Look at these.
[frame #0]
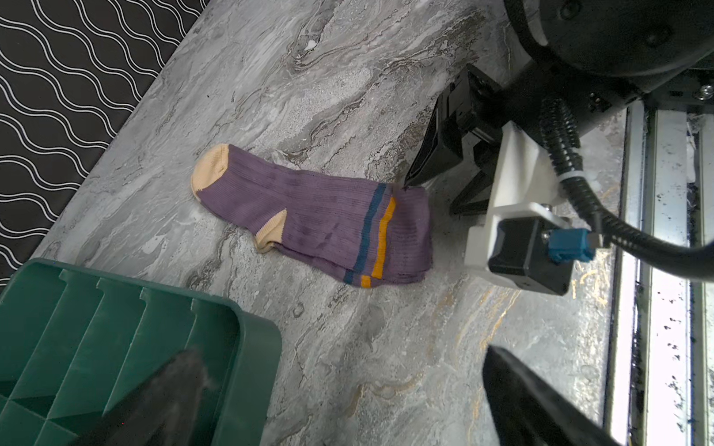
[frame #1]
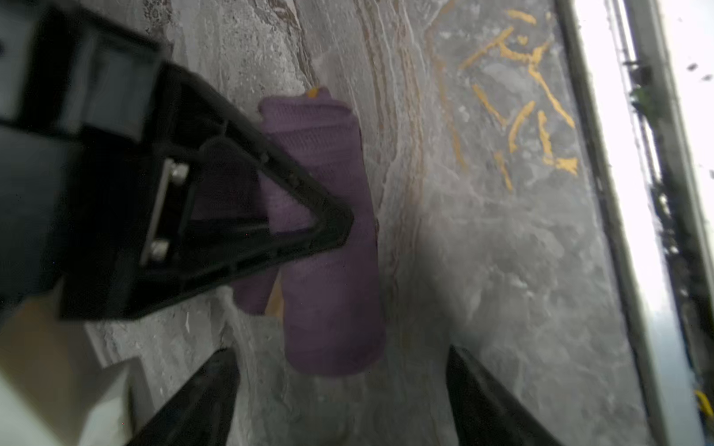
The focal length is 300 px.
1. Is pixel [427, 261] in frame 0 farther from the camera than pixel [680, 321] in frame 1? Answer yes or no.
yes
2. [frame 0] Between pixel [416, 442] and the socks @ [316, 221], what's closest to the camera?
pixel [416, 442]
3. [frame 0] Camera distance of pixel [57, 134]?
around 17.8 inches
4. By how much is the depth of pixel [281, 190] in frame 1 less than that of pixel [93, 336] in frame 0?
6.8 inches
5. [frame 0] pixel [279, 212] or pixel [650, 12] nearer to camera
pixel [650, 12]
